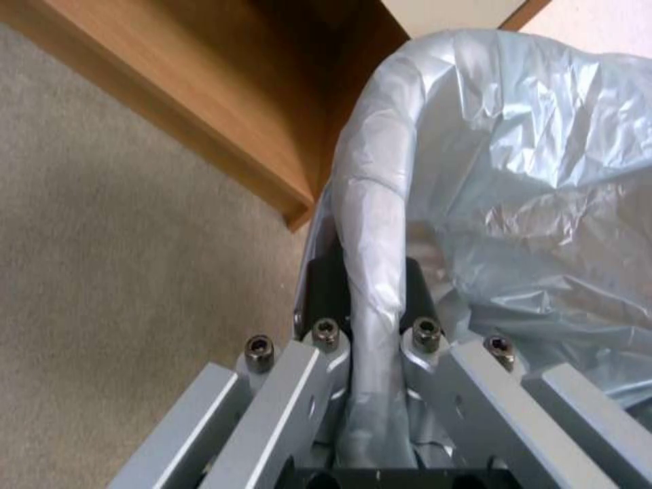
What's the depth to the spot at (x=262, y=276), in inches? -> ~17.8 in
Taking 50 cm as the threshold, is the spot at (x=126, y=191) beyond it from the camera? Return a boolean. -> False
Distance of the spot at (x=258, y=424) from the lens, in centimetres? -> ~7.0 cm
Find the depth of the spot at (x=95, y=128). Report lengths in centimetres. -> ~36.5 cm
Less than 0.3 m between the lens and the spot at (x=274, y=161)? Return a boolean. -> False
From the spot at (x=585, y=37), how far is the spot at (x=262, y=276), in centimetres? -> ~66.7 cm
